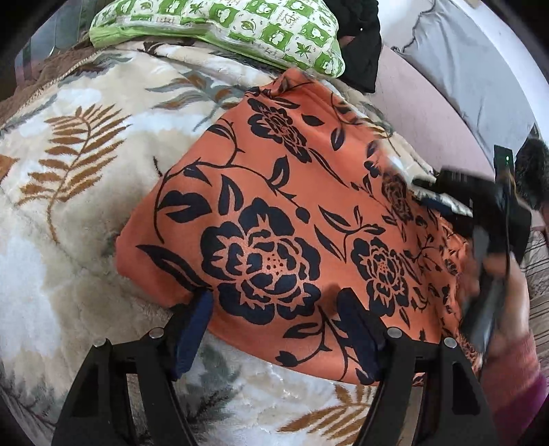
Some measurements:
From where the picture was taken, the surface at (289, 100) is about 183 mm away.
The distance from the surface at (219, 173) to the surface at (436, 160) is 548 mm.
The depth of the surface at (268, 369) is 114 mm.
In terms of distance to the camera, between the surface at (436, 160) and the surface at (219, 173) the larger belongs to the surface at (436, 160).
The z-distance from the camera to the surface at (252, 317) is 107 mm.
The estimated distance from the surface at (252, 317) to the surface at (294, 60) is 353 mm.
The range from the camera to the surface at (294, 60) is 247 mm.
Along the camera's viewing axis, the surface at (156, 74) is 185 mm out.
